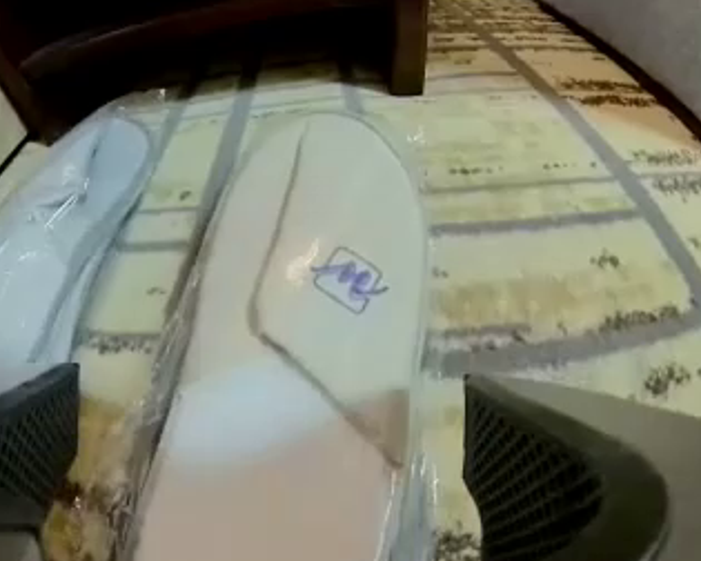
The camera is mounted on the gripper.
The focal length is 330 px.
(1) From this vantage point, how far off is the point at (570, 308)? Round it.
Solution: Estimated at 20 centimeters.
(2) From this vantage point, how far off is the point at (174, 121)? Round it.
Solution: Estimated at 32 centimeters.
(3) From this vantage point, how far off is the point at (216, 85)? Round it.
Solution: Estimated at 36 centimeters.
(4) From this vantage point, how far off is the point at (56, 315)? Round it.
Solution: Estimated at 15 centimeters.
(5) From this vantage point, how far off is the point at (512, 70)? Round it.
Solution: Estimated at 36 centimeters.
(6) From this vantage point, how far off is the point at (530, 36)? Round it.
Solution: Estimated at 42 centimeters.
